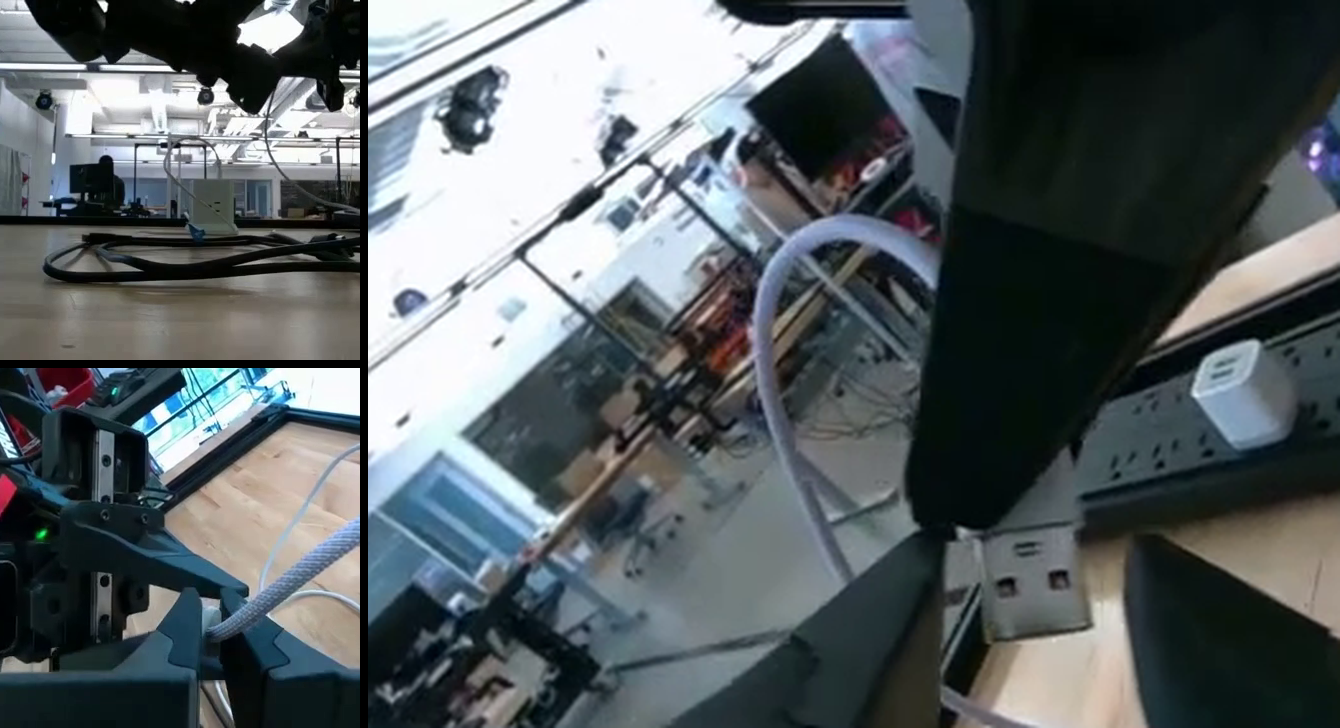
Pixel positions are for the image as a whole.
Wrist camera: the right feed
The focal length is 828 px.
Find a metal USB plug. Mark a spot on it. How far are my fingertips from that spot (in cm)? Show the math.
Where the fingertips would meet: pixel (1042, 560), depth ≈ 11.0 cm
Metal USB plug: pixel (1030, 579), depth ≈ 10.2 cm
Forward = object depth - fingertip depth = 10.2 - 11.0 = -0.8 cm
Right of the fingertips ≈ -0.2 cm
Down from the fingertips ≈ 0.1 cm
Straight-line distance = √(forward² + right² + down²) = √((-0.8)² + (-0.2)² + 0.1²) = 0.8 cm
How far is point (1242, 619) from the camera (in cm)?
7.8
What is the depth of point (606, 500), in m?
4.18
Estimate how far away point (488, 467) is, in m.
4.13
